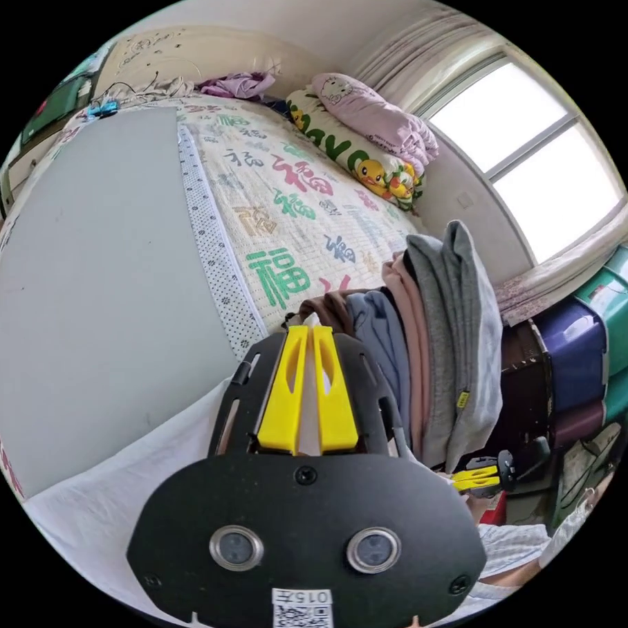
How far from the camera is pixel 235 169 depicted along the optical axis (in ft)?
1.267

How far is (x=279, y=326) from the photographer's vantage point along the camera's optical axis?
0.905 feet

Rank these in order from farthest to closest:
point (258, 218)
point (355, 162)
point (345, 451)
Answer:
point (355, 162) > point (258, 218) > point (345, 451)

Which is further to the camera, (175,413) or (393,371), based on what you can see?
(393,371)

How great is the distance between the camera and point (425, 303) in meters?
0.250

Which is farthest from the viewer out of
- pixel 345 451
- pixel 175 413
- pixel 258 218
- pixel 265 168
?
pixel 265 168

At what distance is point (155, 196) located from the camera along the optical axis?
24.1cm

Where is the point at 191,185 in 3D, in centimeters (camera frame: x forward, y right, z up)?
(29.3, -24.2, 25.9)

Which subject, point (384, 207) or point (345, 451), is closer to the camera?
point (345, 451)

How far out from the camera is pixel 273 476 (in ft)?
0.139

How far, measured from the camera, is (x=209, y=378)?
0.644 feet

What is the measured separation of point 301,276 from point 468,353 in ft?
0.952

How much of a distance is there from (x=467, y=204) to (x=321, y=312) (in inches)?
58.24

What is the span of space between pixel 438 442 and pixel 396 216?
3.406 feet

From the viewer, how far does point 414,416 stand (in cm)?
24.9

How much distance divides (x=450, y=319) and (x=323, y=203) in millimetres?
460

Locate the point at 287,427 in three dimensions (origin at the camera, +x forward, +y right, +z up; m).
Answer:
(0.063, -0.010, -0.041)

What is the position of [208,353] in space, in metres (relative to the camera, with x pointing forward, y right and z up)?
(0.208, -0.125, -0.045)

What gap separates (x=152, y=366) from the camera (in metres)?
0.165

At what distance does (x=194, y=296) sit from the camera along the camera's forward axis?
0.738 feet

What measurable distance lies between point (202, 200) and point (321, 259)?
26.2 centimetres

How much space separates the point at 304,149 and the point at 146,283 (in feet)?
2.981

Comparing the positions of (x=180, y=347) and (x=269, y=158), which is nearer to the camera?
(x=180, y=347)
